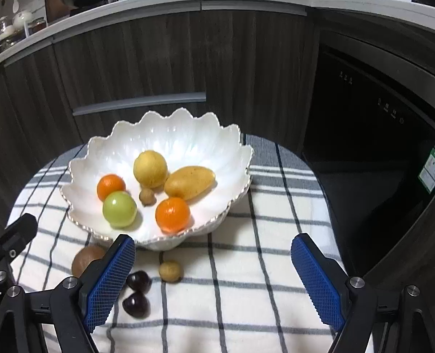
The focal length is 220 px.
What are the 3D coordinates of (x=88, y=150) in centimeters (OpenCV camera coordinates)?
(-22.5, -4.5, 34.1)

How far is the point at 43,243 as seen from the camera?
0.866ft

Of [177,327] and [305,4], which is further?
[305,4]

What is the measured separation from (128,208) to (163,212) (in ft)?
0.161

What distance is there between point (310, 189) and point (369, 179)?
25.3 cm

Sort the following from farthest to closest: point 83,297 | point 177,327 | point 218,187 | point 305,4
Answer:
point 305,4 → point 218,187 → point 177,327 → point 83,297

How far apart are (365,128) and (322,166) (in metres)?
0.289

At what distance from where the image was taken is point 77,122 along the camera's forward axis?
0.831 meters

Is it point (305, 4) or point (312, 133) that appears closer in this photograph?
point (305, 4)

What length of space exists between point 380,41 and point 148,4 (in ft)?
2.179

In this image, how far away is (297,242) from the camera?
10.8 centimetres

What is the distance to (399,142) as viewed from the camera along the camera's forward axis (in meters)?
0.332

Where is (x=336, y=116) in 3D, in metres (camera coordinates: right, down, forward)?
(0.363, -0.183, 0.598)

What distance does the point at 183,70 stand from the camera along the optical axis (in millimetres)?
725

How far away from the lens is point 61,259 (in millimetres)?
248

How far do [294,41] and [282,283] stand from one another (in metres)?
0.751

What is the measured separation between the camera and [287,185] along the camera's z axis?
351 mm

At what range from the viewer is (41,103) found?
0.737 meters

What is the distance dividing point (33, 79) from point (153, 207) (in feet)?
2.990

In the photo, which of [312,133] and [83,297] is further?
[312,133]

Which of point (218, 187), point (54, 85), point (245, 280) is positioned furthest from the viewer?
point (54, 85)

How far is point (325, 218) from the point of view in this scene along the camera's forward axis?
11.81 inches

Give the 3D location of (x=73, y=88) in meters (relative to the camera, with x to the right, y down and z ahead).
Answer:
(-0.590, -0.360, 0.725)
